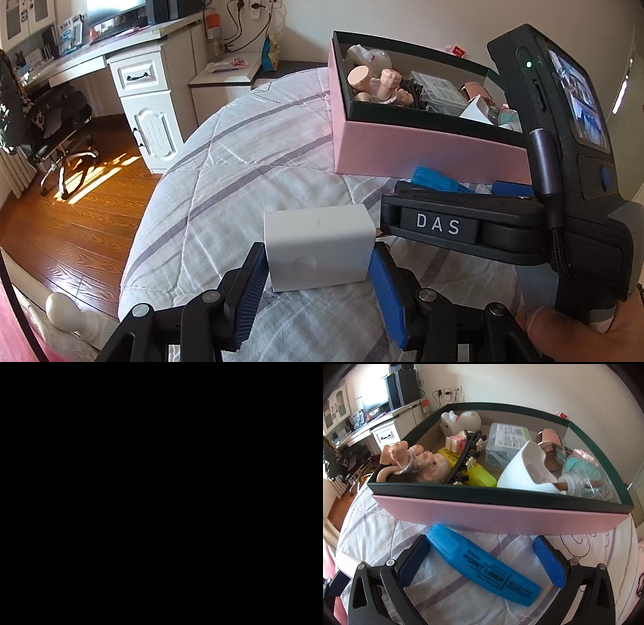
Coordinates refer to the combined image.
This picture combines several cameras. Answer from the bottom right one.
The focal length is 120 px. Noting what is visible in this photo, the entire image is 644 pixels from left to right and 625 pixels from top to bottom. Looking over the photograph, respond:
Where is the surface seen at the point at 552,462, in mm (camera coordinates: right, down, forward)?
(91, -50, 133)

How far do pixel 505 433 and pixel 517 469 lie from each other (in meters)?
0.083

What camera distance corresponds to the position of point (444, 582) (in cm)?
8.1

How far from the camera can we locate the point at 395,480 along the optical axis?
0.086 meters

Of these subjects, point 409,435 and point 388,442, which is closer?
point 409,435

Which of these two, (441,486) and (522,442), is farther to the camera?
(522,442)

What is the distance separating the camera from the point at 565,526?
0.086 meters

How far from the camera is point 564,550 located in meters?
0.094

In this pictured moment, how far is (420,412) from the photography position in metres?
0.812

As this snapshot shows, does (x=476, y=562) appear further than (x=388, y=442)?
No

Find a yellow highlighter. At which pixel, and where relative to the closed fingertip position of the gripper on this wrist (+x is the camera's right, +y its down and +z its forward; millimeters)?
(479, 476), offset (-2, -61, -9)

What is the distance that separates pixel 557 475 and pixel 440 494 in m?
0.150

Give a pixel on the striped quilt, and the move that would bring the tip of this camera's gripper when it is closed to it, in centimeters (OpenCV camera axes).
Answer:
(383,524), offset (-11.1, -1.0, -2.4)

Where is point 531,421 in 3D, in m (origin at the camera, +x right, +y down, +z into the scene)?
(0.108, -0.171, 0.207)

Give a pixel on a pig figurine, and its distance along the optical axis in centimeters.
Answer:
(427, 462), 8.8 centimeters

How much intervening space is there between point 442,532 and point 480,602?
65mm

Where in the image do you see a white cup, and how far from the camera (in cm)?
(526, 468), 8.3 cm

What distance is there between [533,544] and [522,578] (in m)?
0.035

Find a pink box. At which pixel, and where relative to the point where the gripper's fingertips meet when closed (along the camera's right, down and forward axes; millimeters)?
(499, 517), offset (11, -27, -50)

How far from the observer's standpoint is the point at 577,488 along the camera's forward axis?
2.84 inches

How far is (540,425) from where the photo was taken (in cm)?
21.0

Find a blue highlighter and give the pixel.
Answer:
(483, 563)

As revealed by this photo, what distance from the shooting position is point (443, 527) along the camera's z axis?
3.79 inches
